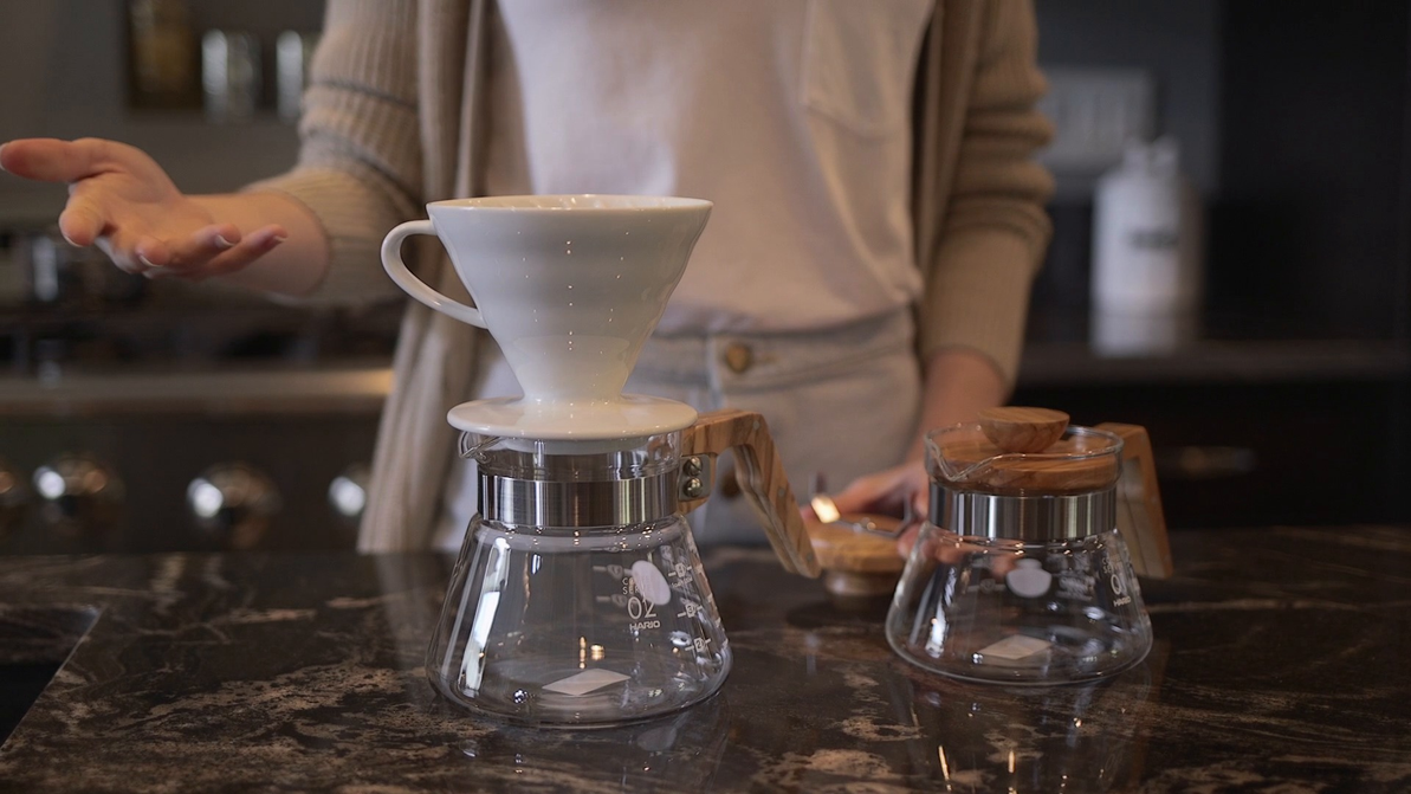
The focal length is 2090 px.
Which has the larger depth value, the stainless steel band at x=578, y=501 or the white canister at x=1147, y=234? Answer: the white canister
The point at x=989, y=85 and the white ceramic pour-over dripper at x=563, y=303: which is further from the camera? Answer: the point at x=989, y=85
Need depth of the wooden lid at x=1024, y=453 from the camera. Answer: 92.1 centimetres
